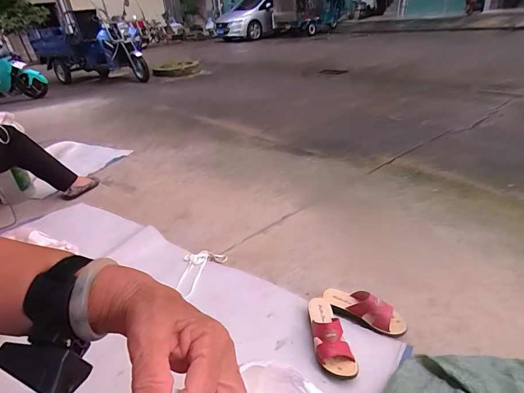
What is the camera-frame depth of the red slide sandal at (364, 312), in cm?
90.3
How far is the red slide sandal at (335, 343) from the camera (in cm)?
83.4
